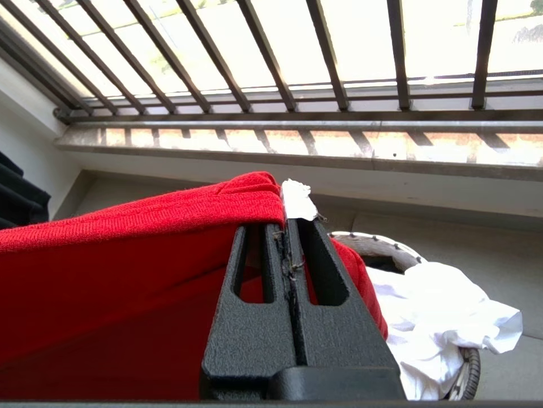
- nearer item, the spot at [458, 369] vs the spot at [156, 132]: the spot at [458, 369]
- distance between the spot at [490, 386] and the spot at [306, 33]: 80.4 cm
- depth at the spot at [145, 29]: 80.7 cm
